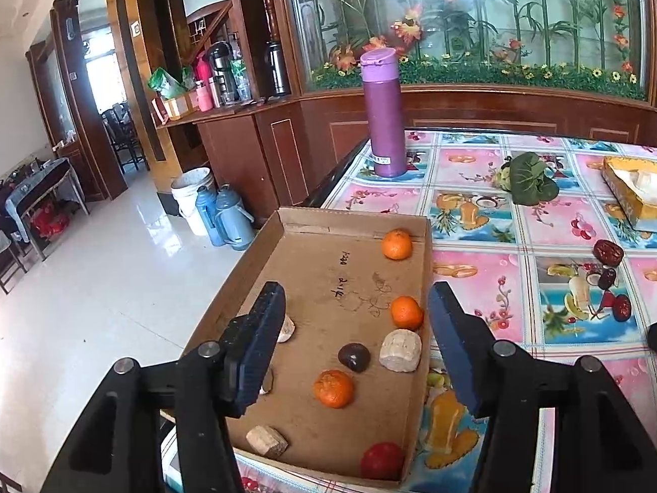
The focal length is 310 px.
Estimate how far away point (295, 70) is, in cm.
140.3
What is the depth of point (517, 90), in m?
1.117
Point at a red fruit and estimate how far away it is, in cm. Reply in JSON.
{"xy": [382, 460], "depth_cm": 15.5}
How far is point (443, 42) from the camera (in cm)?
120.5
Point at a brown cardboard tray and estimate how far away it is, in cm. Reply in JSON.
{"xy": [307, 229], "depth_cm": 41.6}
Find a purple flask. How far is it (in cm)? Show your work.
Location: (384, 115)
Edge pixels: (365, 108), (401, 106)
Size in pixels = √((401 − 365)² + (108 − 106)²) = 36 px
Actual size ≈ 6.1 cm
Distance = focal length × actual size / size in pixels = 310 × 6.1 / 36 = 52.5 cm
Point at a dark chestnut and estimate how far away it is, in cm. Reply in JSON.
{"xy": [354, 356], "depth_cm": 23.8}
